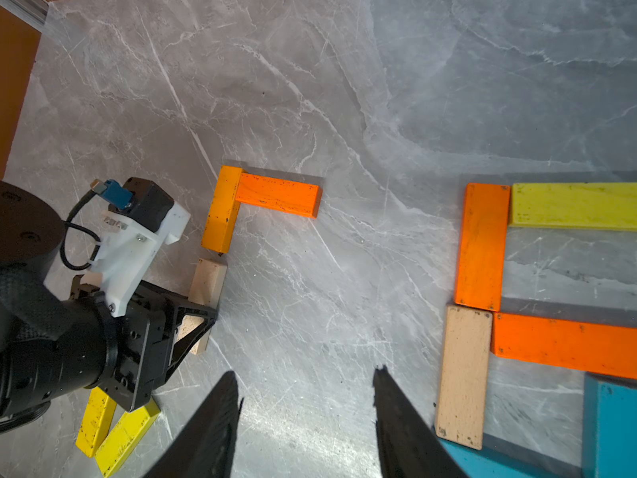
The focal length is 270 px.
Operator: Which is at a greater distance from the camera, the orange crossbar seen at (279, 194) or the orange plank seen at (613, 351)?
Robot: orange crossbar
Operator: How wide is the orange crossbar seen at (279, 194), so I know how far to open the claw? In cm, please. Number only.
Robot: 2.9
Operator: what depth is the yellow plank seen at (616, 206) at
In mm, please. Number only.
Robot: 183
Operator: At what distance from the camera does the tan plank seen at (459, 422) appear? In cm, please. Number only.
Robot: 19.4
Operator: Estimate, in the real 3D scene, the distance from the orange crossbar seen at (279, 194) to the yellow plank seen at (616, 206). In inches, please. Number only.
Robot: 10.1
